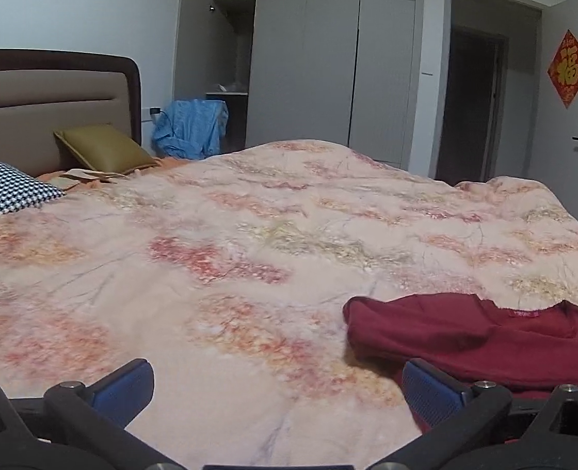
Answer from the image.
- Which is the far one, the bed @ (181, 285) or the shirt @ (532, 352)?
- the bed
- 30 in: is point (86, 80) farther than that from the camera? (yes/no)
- yes
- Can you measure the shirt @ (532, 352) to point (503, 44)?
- about 439.6 cm
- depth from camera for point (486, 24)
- about 329.8 cm
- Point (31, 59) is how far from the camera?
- about 129.6 cm
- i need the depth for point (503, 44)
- about 348.6 cm
